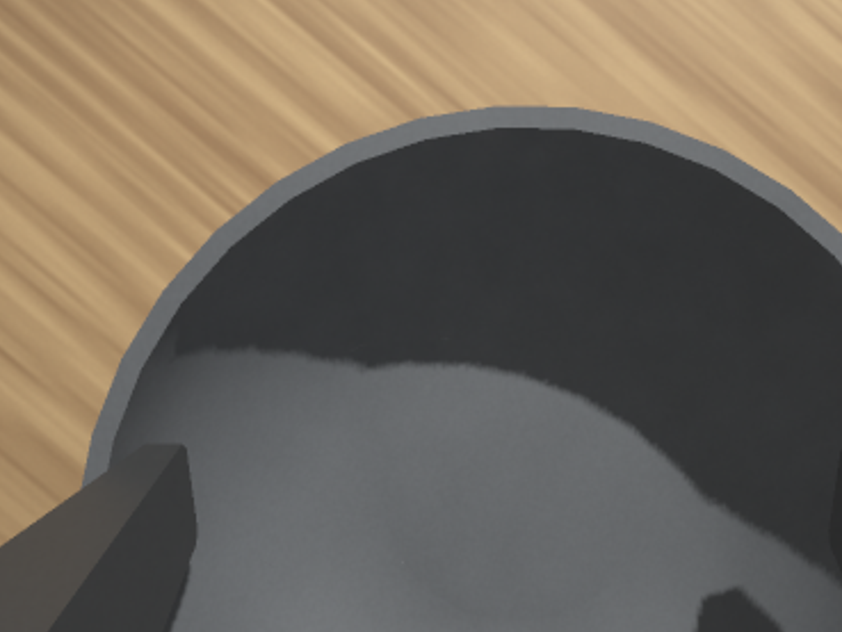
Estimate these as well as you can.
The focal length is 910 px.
- gripper pushed 0.01m where it points... still short of the bowl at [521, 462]? Reply YES or NO.
= YES
- How far ahead along the tool axis is the surface at [464, 594] from the TCP (meters)? Number only.
= 0.018
- Determine whether the gripper is lined up with the bowl to a tolerance of 0.03m. Reply YES or NO.
= YES
- Give the straight-line distance between the surface at [475, 44] and the tool tip. In meters, please. Number only.
= 0.079
- what correction lines the end effector up with the surface at [464, 594]? horizontal and vertical
In meters, please. Number only. Count right and up as positive.
= -0.008, -0.034
